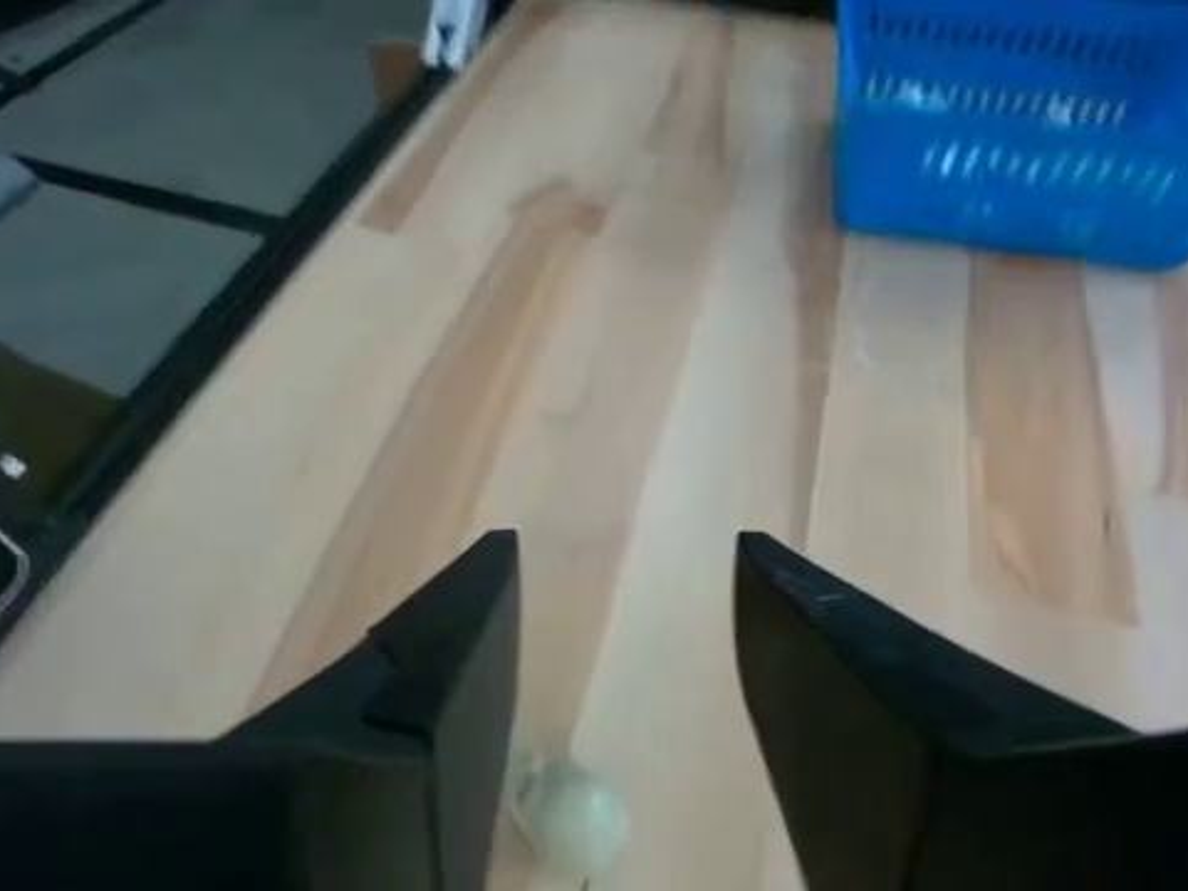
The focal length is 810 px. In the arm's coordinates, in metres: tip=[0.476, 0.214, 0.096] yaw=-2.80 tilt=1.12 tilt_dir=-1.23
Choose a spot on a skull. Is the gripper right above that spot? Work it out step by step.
Skull: at (570, 813)
Spot straight below the gripper: (618, 791)
Offset right in the image: about -0.009 m
Offset up in the image: about -0.005 m
Image right, in the arm's axes = (cos(yaw), sin(yaw)) = (cos(-2.80), sin(-2.80)) = (-0.942, -0.335)
Image up, in the arm's axes = (-sin(yaw), cos(yaw)) = (0.335, -0.942)
Move = offset right * image right + offset up * image up = -0.009 * (-0.942, -0.335) + (-0.005) * (0.335, -0.942) = (0.007, 0.008) m
Target = tip + move = (0.476, 0.214) + (0.007, 0.008) = (0.483, 0.222) m
Length of the move = sqrt(0.007^2 + 0.008^2) = 0.011 m
Lined up (within 0.02 m)? 0.011 < 0.02, so yes
